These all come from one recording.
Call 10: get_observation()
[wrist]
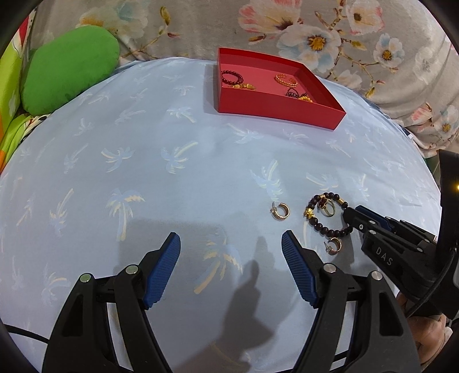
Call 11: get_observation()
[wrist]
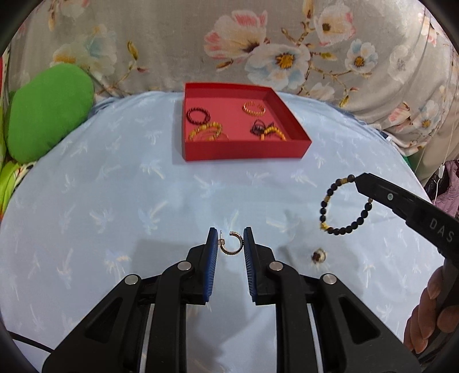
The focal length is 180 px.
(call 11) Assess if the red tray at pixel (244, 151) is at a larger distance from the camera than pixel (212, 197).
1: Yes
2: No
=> 1
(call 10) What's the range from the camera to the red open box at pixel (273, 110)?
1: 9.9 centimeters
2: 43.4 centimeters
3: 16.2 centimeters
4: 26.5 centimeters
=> 4
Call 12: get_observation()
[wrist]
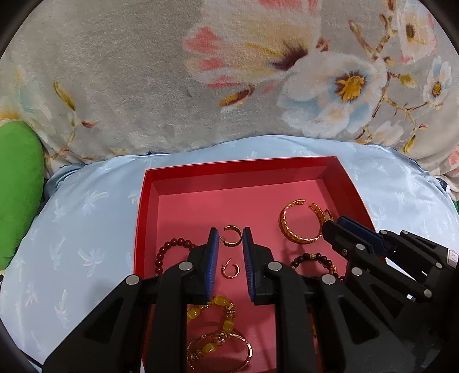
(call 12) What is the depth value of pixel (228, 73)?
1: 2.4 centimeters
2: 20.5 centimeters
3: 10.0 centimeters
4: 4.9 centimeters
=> 2
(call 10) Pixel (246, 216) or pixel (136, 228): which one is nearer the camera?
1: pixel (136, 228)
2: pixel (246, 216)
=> 1
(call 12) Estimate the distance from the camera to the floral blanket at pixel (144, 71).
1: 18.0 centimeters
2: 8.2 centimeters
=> 1
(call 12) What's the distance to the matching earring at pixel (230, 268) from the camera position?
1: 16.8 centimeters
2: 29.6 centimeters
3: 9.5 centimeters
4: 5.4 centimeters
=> 1
